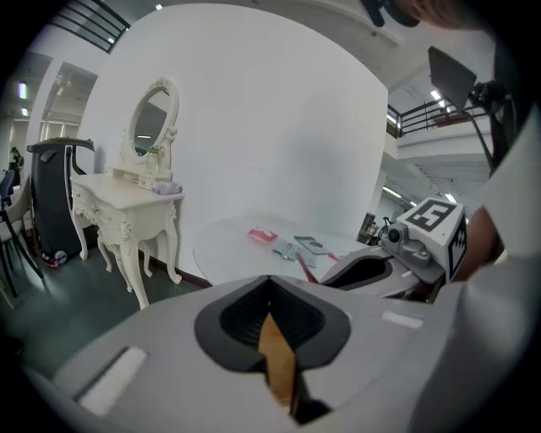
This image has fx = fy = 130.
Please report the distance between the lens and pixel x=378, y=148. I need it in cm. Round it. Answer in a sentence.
The distance between the lens and pixel x=378, y=148 is 67 cm.
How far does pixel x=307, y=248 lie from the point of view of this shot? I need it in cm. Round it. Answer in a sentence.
Pixel x=307, y=248 appears at a camera distance of 48 cm.
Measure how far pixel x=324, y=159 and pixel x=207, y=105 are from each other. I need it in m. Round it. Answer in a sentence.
Between pixel x=324, y=159 and pixel x=207, y=105, the distance is 0.82 m.
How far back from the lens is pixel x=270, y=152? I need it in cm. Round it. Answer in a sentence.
Pixel x=270, y=152 lies at roughly 70 cm from the camera.
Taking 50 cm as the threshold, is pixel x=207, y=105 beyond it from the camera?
yes
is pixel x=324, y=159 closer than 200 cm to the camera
yes
